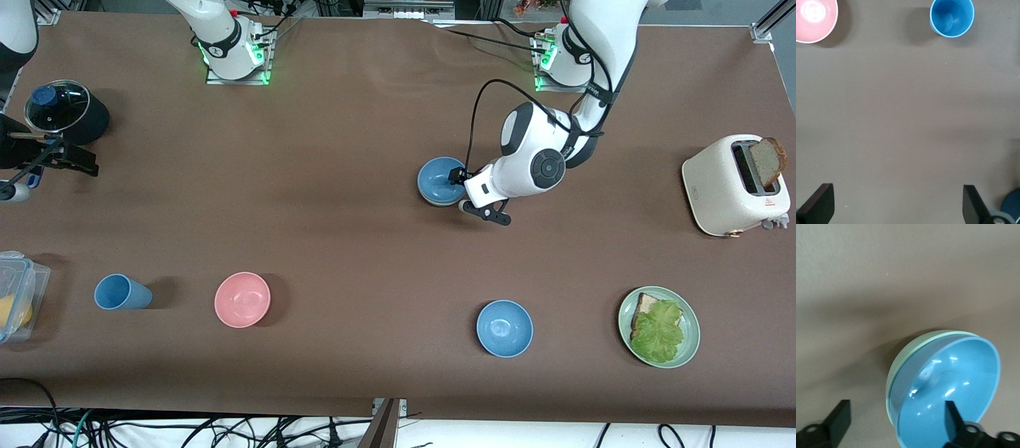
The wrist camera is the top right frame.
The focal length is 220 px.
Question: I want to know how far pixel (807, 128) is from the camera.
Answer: Depth: 55.6 centimeters.

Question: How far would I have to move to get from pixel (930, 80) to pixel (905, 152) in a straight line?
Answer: About 20.0 centimeters, straight-line.

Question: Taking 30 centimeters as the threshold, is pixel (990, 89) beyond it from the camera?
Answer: Yes.

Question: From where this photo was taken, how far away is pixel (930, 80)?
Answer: 53.5 centimeters or so.

